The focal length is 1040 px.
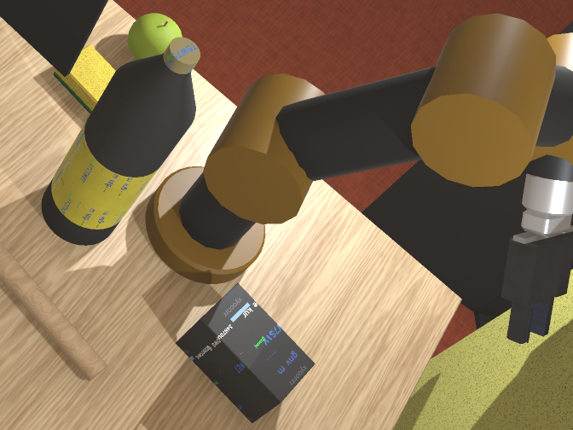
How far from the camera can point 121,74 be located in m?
0.980

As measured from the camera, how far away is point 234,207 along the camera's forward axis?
1092 millimetres

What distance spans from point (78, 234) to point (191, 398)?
0.711ft

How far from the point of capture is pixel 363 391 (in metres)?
1.242

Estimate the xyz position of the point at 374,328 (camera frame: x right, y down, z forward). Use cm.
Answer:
(11.0, 14.2, 129.5)

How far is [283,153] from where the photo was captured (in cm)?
102.7

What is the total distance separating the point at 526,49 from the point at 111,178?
0.422 metres

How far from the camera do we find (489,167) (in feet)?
3.039

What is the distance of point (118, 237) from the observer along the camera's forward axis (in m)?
1.183

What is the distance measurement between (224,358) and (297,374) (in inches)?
3.17

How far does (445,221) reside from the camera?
2.341m

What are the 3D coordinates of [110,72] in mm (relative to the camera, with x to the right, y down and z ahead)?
(-213, -173, 1257)

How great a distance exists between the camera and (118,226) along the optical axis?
3.906ft

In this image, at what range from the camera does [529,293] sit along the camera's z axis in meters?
1.113

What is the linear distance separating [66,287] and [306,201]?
35.5cm

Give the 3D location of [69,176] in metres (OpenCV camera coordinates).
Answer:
(-0.225, -0.040, 1.078)

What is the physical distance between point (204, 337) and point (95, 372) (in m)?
0.122
